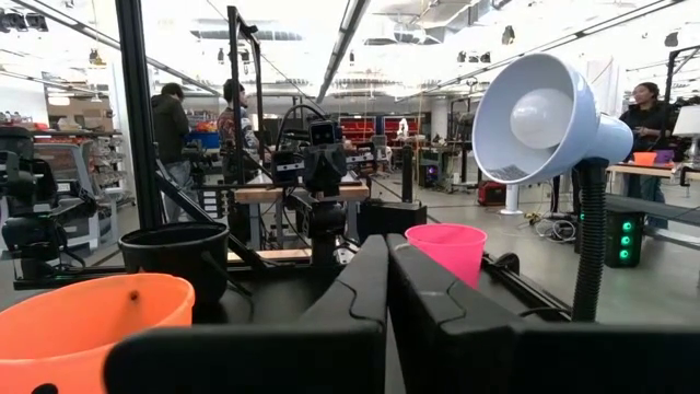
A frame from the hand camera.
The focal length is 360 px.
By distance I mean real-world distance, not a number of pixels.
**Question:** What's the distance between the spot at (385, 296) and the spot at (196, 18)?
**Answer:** roughly 528 cm

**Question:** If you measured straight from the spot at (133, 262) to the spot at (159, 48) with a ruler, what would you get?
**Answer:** 481 cm or so.

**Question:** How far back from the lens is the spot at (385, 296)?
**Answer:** I'd estimate 7 cm.

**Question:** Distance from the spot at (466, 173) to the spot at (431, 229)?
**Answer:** Looks like 562 cm.

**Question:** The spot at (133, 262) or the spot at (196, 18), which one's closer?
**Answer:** The spot at (133, 262) is nearer.

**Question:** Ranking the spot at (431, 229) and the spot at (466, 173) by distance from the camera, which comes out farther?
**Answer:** Probably the spot at (466, 173).

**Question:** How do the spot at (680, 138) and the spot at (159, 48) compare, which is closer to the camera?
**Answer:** The spot at (680, 138) is closest.

